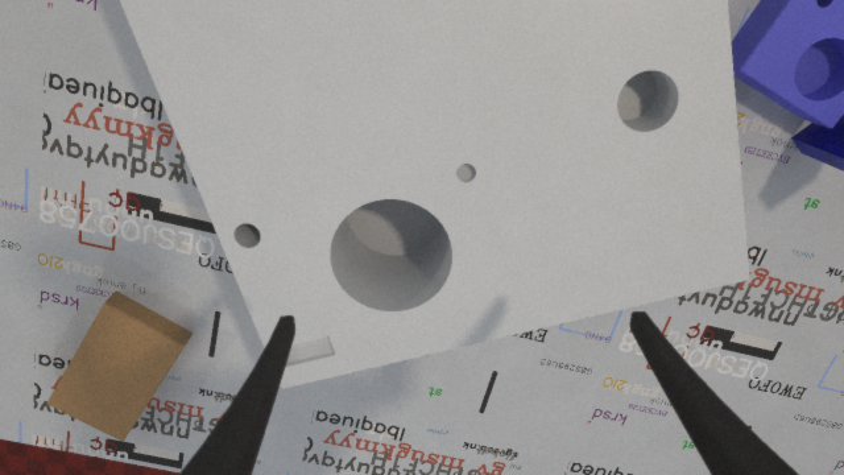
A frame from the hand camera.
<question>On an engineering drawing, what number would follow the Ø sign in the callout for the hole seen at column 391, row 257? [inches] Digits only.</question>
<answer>1.9</answer>
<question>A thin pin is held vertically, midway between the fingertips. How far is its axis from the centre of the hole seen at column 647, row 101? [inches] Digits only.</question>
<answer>3.3</answer>
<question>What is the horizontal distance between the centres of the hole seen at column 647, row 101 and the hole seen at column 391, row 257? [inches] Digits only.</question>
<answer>4.4</answer>
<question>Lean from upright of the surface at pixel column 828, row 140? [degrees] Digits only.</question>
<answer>0</answer>
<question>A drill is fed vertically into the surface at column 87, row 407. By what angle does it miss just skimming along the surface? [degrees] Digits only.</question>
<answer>90</answer>
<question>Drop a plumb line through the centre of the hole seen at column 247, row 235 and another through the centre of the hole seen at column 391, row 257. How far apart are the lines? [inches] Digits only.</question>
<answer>2.2</answer>
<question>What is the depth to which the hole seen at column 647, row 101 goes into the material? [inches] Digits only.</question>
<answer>0.9</answer>
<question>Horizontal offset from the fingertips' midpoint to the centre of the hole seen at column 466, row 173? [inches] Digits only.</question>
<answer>0.8</answer>
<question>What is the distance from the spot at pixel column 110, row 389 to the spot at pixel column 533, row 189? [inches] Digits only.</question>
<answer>10.3</answer>
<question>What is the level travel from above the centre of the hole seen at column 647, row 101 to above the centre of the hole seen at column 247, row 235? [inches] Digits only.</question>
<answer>6.2</answer>
